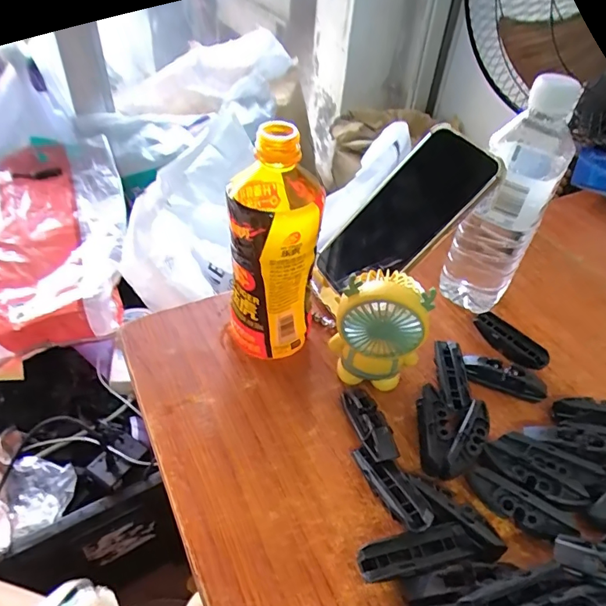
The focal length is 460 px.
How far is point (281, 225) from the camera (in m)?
0.339
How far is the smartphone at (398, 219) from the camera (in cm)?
40.4
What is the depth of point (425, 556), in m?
0.280
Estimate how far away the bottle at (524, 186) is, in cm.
41.4
